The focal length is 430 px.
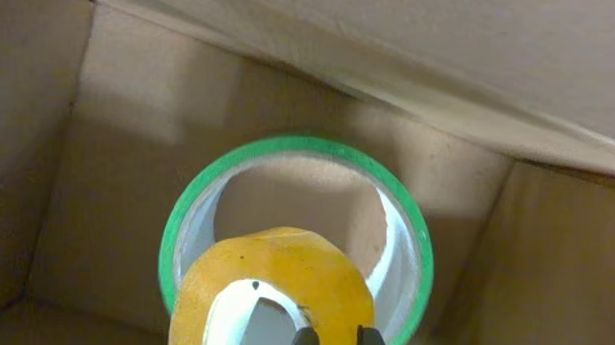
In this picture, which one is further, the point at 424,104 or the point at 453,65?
the point at 424,104

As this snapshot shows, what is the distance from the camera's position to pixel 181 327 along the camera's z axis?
0.109 m

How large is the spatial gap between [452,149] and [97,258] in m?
0.164

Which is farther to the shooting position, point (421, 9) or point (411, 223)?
point (411, 223)

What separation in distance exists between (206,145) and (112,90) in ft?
0.143

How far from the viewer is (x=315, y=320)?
93 mm

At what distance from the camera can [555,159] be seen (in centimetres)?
14.2

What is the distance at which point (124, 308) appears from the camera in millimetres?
197

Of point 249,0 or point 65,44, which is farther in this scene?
point 65,44

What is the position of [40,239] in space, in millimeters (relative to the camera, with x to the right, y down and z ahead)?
(-115, 29, 193)

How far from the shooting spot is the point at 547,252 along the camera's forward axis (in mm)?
141

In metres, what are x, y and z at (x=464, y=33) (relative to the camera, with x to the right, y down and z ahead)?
(0.034, -0.030, 0.091)

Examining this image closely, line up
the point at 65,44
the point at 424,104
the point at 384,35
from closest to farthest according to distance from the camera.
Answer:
the point at 384,35
the point at 424,104
the point at 65,44

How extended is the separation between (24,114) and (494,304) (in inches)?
7.43

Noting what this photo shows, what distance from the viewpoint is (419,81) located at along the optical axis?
10.5cm

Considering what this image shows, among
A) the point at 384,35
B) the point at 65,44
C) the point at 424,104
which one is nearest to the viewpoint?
the point at 384,35

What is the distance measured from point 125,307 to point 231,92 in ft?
0.353

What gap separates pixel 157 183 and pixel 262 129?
51mm

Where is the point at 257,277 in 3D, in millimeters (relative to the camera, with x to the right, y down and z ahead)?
(-12, 25, 100)

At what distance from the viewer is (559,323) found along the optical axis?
0.123 meters

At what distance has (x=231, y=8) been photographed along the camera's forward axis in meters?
0.105

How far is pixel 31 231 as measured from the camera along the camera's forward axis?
18.8cm

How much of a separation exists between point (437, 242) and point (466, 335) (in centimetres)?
4.2
